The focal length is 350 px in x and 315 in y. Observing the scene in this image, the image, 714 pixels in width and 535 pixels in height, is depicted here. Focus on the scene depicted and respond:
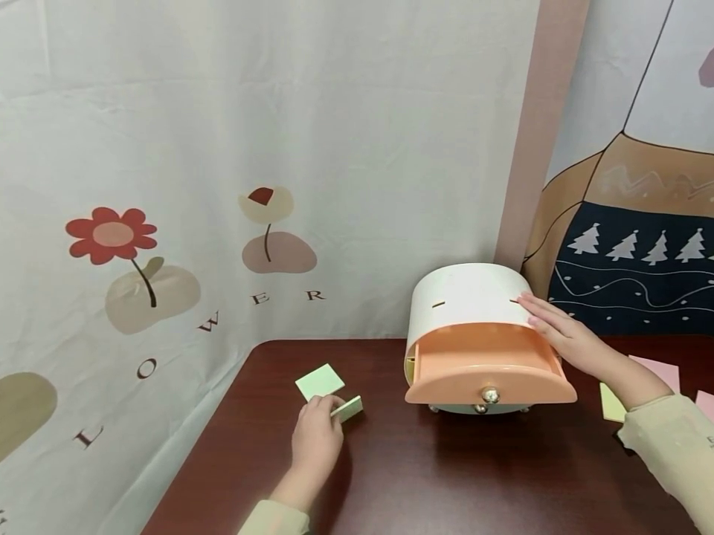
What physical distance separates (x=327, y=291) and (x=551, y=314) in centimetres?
42.9

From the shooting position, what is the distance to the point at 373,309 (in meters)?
0.744

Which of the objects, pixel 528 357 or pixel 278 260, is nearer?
pixel 528 357

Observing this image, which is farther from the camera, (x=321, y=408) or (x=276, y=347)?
(x=276, y=347)

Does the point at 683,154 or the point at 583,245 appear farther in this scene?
the point at 583,245

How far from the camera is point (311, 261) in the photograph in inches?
27.09

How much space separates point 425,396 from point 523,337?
7.49 inches

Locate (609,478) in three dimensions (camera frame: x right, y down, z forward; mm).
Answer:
(361, 336, 465)

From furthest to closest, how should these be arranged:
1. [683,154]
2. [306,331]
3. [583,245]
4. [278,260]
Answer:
[306,331], [278,260], [583,245], [683,154]

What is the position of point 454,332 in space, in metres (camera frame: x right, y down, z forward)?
(0.155, 0.115, 0.546)

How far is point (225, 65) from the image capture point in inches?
19.20

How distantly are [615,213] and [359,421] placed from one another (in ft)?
1.930

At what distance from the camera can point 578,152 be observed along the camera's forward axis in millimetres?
473

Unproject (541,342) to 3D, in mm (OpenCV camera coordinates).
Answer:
(274, 125, 496)

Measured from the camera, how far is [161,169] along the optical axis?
1.799ft

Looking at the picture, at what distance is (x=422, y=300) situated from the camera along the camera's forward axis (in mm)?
564

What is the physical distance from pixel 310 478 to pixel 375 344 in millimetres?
391

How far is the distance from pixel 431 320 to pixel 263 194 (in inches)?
13.93

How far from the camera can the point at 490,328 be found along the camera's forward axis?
536 mm

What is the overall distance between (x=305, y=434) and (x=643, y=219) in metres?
0.637

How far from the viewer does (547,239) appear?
1.879 feet

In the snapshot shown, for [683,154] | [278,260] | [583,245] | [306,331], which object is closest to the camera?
[683,154]

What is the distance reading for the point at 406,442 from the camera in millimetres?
586
